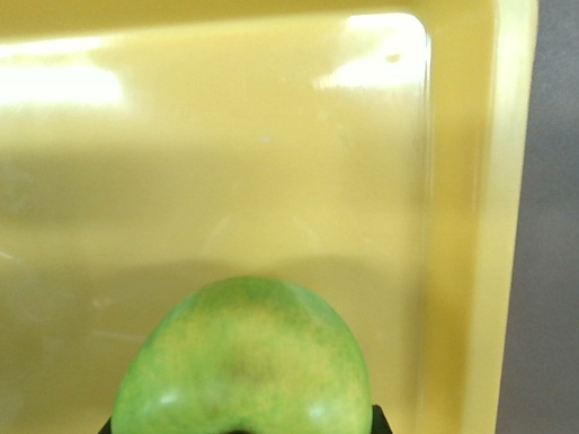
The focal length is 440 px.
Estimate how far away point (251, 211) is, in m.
0.176
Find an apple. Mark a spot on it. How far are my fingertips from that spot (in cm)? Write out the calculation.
Where the fingertips would meet: pixel (249, 419), depth ~ 16.4 cm
Apple: pixel (243, 408), depth ~ 11.1 cm
Ahead = object depth - fingertip depth = 11.1 - 16.4 = -5.3 cm
Right of the fingertips ~ 0.2 cm
Down from the fingertips ~ -2.2 cm
Straight-line distance = sqrt(ahead**2 + right**2 + down**2) = sqrt((-5.3)**2 + 0.2**2 + (-2.2)**2) = 5.7 cm
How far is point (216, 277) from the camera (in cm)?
18.5
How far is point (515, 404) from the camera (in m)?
0.205
